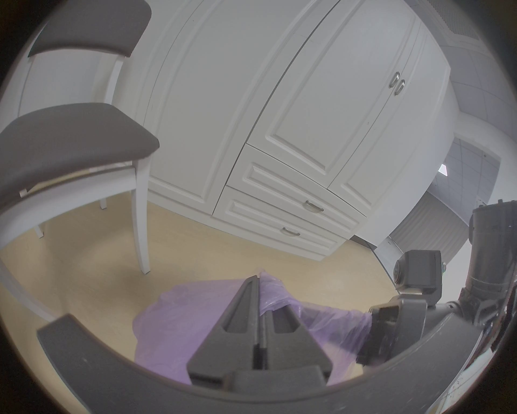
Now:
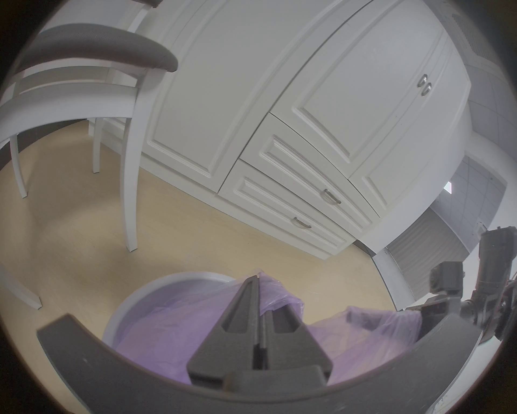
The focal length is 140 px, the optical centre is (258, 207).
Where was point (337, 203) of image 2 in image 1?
[320, 211]
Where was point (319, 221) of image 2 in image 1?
[307, 228]
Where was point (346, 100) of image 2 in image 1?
[314, 119]
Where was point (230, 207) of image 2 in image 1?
[225, 225]
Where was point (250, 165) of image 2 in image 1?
[236, 189]
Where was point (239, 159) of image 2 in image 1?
[226, 185]
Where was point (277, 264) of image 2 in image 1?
[272, 270]
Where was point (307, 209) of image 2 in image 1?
[293, 219]
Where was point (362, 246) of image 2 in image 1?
[361, 241]
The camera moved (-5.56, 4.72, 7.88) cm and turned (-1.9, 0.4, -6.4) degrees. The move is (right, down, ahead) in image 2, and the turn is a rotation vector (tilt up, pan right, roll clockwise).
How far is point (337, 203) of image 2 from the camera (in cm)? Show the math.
Same point in image 1: (320, 211)
Lens distortion: too large to triangulate
Depth by eye ≈ 57.2 cm
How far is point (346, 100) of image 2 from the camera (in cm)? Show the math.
Same point in image 1: (314, 119)
Lens distortion: too large to triangulate
Depth by eye ≈ 33.8 cm
